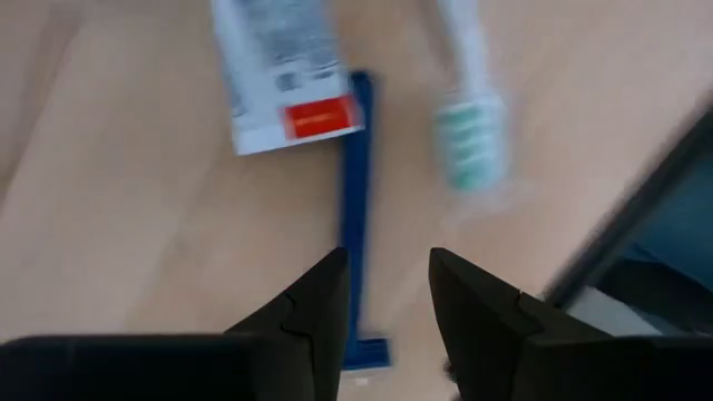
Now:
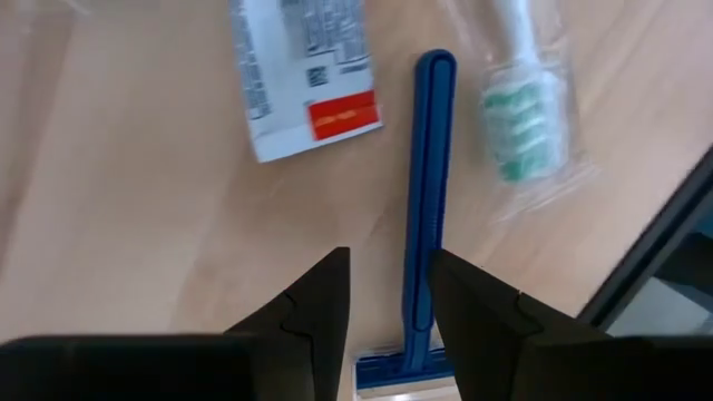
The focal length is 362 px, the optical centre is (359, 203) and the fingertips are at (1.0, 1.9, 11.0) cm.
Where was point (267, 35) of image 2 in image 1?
[247, 45]
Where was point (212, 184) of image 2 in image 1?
[194, 170]
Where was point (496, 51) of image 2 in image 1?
[446, 76]
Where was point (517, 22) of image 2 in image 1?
[466, 53]
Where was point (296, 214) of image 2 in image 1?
[267, 203]
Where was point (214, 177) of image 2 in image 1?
[194, 165]
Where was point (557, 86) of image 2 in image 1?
[501, 110]
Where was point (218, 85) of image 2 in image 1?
[205, 84]
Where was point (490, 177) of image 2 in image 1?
[441, 184]
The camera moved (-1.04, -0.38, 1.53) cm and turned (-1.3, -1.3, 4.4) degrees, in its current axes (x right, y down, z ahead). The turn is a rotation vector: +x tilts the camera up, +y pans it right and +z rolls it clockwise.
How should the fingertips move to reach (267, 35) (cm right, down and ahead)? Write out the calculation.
Match in image 1: (247, 45)
Lens distortion: small
Corrected for the turn = (247, 45) rotated by (1.3, 1.3, -4.4) degrees = (243, 45)
Disparity in x = 243 - 267 = -24 px
Pixels from centre = 243 - 359 = -116 px
Depth = (focal length × move right - pixels from centre × move ahead) / disparity = (362 × (-1.04) - (-116) × 1.53) / (-24) = (-376.48 - (-177.48)) / (-24) = -199 / (-24) = 8.3 cm
Right of the camera = (x - centre x) × depth / focal length = (267 - 359) × 8.3 / 362 = -2.1 cm
Down from the camera = (y - centre y) × depth / focal length = (35 - 203) × 8.3 / 362 = -3.9 cm
Offset = (right, down, depth) - fingertips = (-2.1, -3.9, 8.3) - (1.0, 1.9, 11.0) = (-3.1, -5.8, -2.7) cm
Between the fingers? no
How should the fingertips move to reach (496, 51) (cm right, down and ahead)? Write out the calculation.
Match in image 1: (446, 76)
Lens distortion: small
Corrected for the turn = (446, 76) rotated by (1.3, 1.3, -4.4) degrees = (445, 59)
Disparity in x = 445 - 496 = -51 px
Pixels from centre = 445 - 359 = 86 px
Depth = (focal length × move right - pixels from centre × move ahead) / disparity = (362 × (-1.04) - 86 × 1.53) / (-51) = (-376.48 - 131.58) / (-51) = -508.06 / (-51) = 10.0 cm
Right of the camera = (x - centre x) × depth / focal length = (496 - 359) × 10.0 / 362 = 3.8 cm
Down from the camera = (y - centre y) × depth / focal length = (51 - 203) × 10.0 / 362 = -4.2 cm
Offset = (right, down, depth) - fingertips = (3.8, -4.2, 10.0) - (1.0, 1.9, 11.0) = (2.8, -6.1, -1.0) cm
Between the fingers? no
